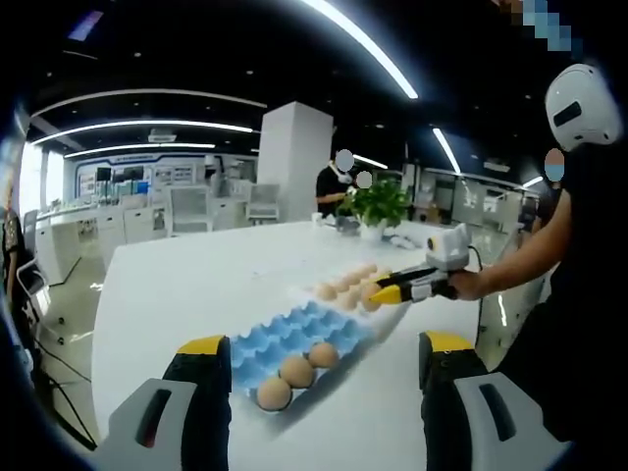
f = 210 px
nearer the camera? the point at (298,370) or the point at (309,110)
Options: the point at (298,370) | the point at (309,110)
the point at (298,370)

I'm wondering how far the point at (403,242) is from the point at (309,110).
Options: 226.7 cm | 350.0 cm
350.0 cm

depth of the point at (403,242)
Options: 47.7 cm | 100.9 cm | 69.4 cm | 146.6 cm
100.9 cm

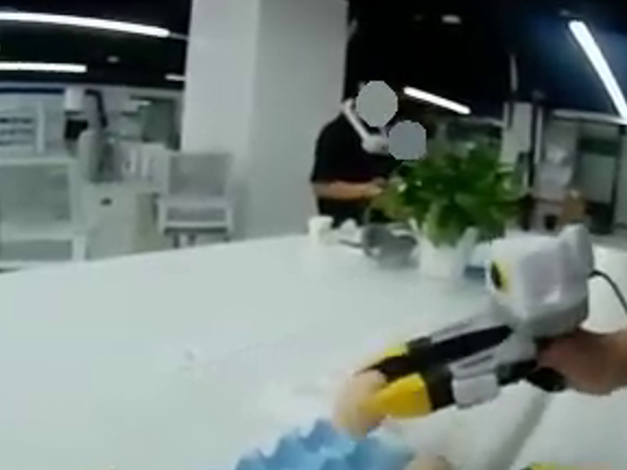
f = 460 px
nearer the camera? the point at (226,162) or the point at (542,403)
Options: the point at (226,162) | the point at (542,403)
the point at (542,403)

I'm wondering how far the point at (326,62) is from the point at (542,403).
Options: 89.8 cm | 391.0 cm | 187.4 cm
391.0 cm

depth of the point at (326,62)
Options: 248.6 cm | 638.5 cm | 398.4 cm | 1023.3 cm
398.4 cm

